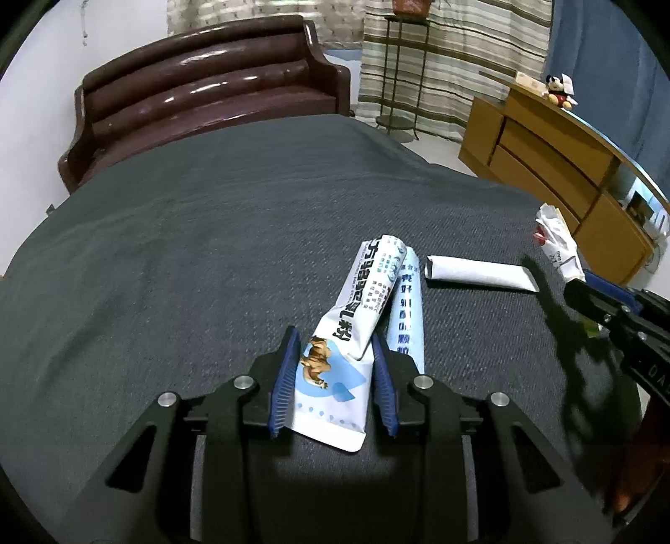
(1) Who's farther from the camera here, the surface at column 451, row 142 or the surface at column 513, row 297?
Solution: surface at column 451, row 142
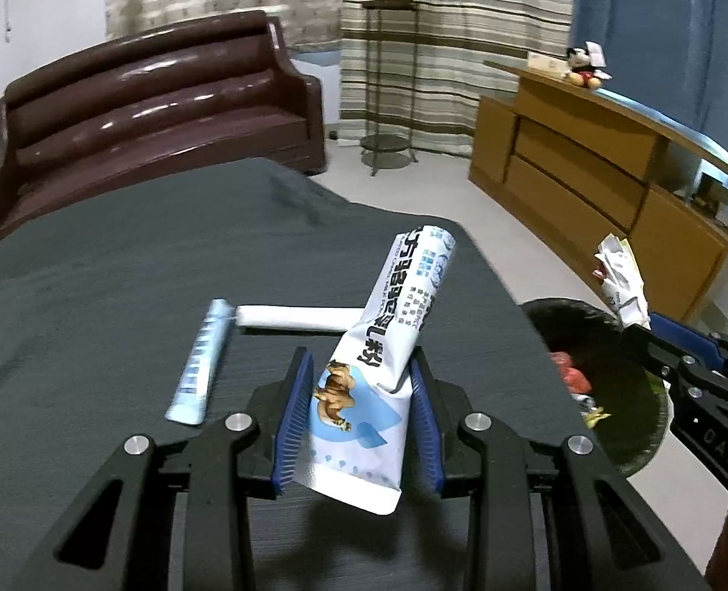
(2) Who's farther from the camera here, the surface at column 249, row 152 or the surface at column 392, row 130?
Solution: surface at column 392, row 130
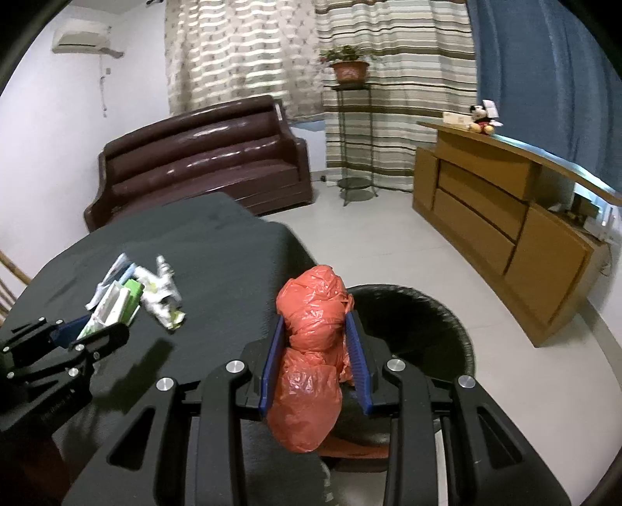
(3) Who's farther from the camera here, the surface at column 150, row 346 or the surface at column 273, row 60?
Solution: surface at column 273, row 60
